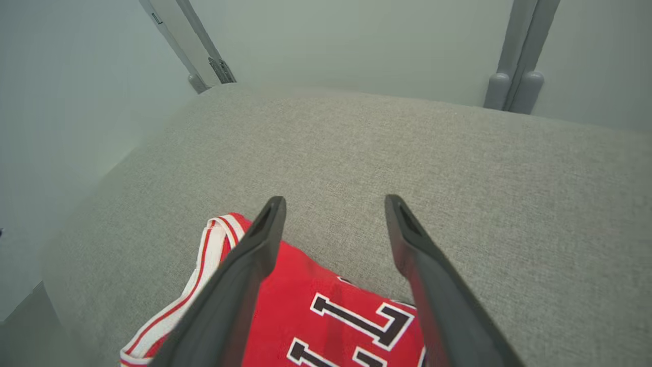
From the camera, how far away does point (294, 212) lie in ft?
0.806

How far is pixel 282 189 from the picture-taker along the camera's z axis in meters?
0.269
